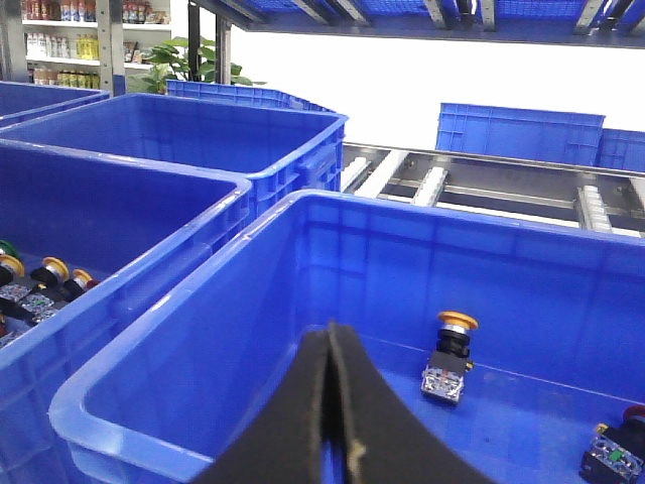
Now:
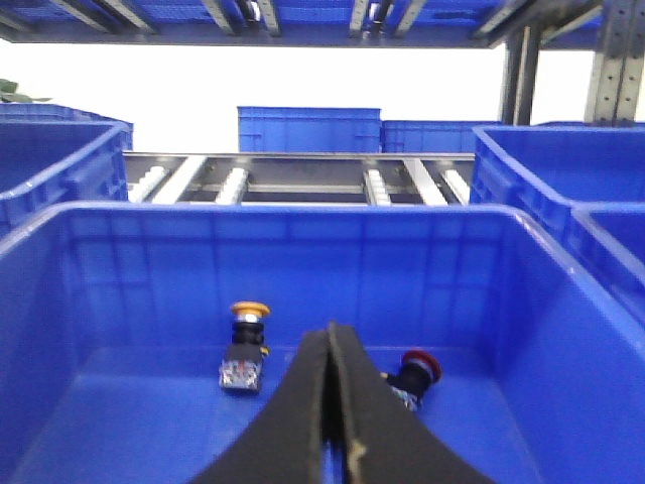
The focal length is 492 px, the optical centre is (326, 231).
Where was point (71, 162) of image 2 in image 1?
[305, 150]
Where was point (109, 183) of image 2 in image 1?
[328, 171]
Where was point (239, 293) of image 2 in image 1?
[447, 301]
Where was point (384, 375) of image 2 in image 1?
[602, 426]
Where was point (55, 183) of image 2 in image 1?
[292, 167]
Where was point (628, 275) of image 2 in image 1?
out of view
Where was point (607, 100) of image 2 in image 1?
out of view
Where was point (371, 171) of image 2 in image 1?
[587, 187]
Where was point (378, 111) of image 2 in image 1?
[601, 118]
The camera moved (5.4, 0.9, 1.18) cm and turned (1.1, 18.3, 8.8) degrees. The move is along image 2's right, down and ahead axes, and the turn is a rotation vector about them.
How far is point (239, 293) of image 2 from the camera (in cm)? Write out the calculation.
Match in image 1: (447, 301)
Lens distortion: small
With the camera's turn undone = (447, 301) rotated by (-1.1, -18.3, -8.8) degrees = (298, 302)
Parallax in x = 298 − 239 = 59 px
Pixels from centre = 298 − 326 = -28 px
Depth = (focal length × move right − pixels from centre × move ahead) / parallax = (492 × 5.4 − (-28) × 1.18) / 59 = (2656.8 − (-33.04)) / 59 = 2689.84 / 59 = 45.6 cm
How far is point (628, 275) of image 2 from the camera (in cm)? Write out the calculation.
Match in image 1: out of view, so can't triangulate
Depth ≈ 34.1 cm
